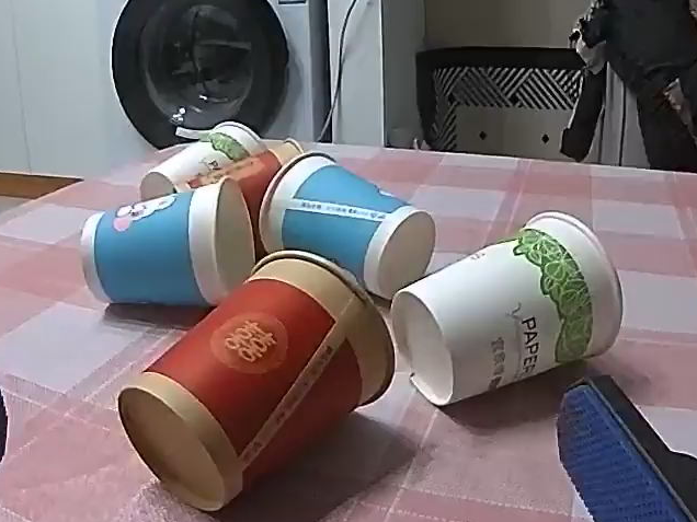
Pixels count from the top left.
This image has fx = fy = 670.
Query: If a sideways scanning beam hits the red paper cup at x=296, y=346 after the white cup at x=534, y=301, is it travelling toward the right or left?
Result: left
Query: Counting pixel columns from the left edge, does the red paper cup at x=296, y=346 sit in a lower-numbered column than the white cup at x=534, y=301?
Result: yes
